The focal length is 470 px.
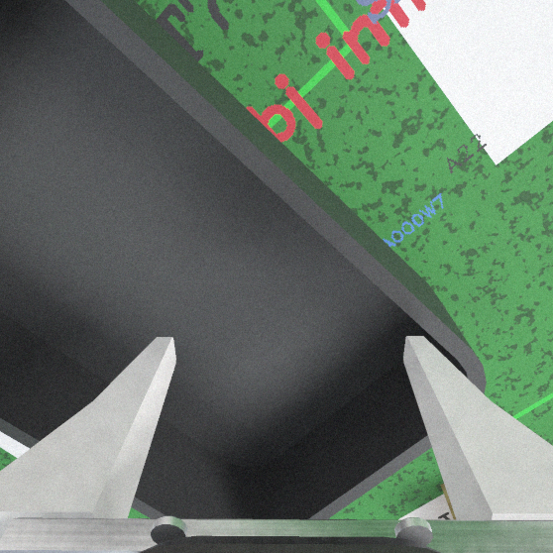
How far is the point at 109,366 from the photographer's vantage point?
0.171 meters

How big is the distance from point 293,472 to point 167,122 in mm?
131

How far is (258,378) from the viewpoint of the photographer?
173 mm

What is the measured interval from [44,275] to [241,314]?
67 mm

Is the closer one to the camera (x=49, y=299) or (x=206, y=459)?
(x=49, y=299)

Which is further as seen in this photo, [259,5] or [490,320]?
[490,320]

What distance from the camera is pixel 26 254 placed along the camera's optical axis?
0.152 metres

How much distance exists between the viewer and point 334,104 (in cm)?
13.5

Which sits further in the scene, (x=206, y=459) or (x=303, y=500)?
(x=206, y=459)

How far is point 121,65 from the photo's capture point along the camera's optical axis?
128 millimetres

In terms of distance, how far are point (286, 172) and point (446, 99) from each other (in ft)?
0.198

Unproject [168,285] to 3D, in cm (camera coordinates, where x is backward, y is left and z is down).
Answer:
(-15.7, 3.6, 0.3)

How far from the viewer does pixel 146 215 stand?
147mm

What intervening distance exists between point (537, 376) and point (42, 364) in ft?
0.589

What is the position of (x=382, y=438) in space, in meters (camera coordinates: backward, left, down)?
(-0.151, -0.034, 0.052)

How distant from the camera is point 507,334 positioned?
16.8 cm

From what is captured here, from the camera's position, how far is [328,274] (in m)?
0.155

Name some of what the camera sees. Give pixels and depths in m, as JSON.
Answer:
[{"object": "tray", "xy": [196, 271], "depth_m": 0.155}]
